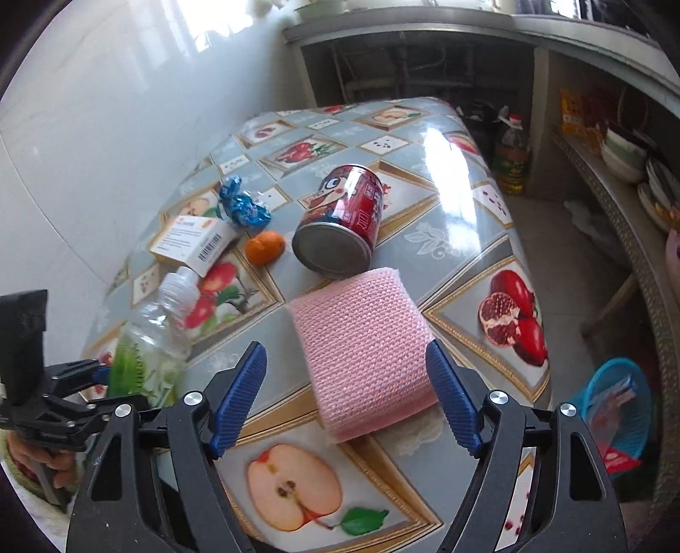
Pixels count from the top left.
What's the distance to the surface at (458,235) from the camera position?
22.1 centimeters
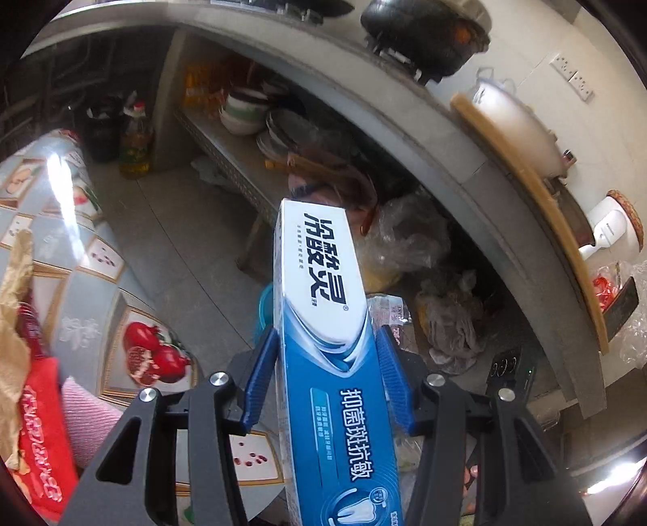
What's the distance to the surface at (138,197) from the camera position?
77.4 centimeters
